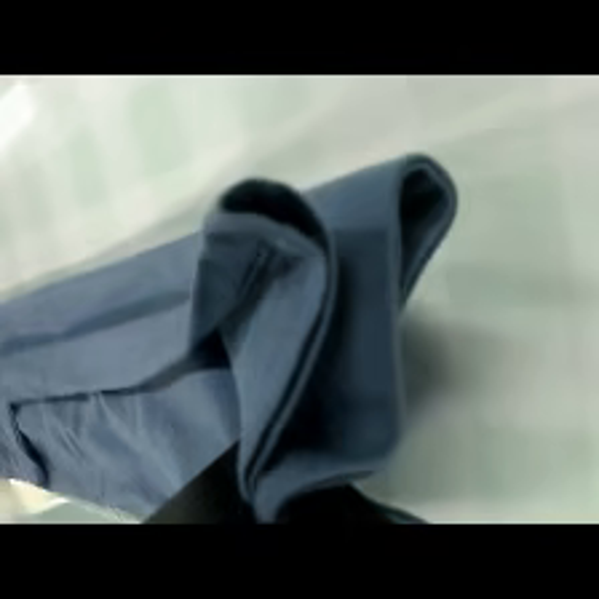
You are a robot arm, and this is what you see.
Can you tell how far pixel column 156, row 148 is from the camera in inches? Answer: 11.6 inches.
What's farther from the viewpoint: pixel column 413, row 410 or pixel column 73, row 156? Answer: Pixel column 73, row 156.
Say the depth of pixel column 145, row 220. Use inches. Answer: 12.6 inches.
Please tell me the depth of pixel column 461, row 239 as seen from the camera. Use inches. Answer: 7.7 inches.
